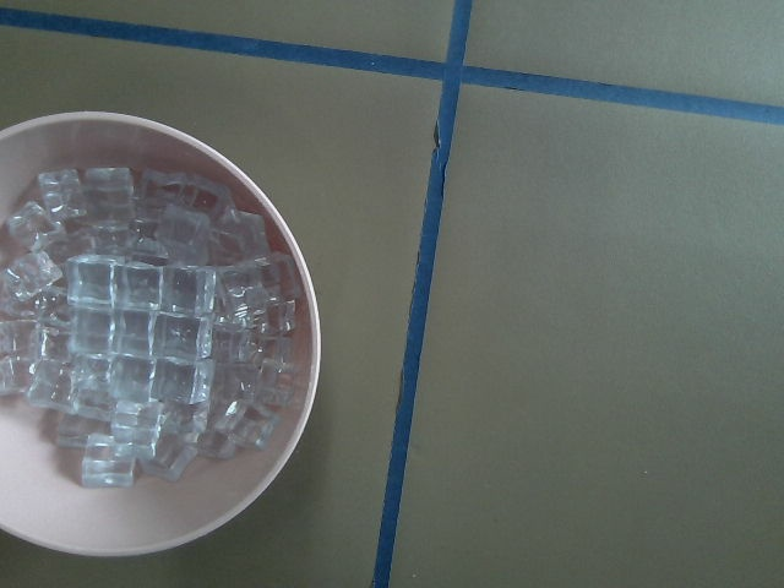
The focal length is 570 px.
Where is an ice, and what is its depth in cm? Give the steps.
Position in the image: (107, 464)
Opposite edges: (82, 459), (135, 459)
Apparent size = 135 - 82 = 53 px
True size: about 2.7 cm
Distance = focal length * true size / apparent size = 570 * 2.7 / 53 = 29.0 cm
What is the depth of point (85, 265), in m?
0.290
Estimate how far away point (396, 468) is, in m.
0.353
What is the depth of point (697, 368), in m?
0.343
